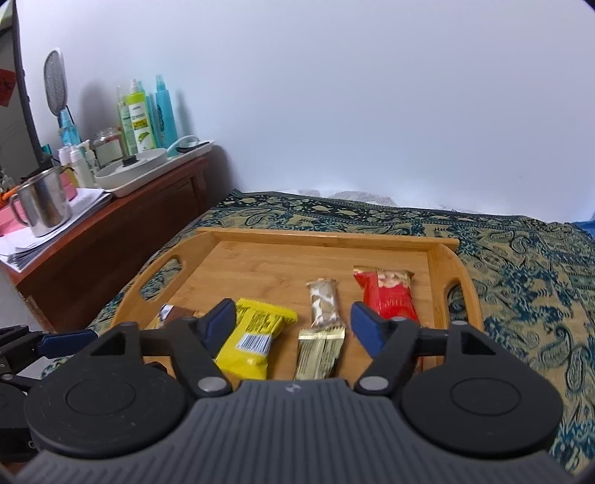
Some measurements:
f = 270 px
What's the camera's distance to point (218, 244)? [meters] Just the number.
0.405

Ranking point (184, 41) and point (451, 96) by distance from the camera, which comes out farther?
point (184, 41)

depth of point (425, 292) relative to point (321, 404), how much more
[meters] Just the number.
0.216

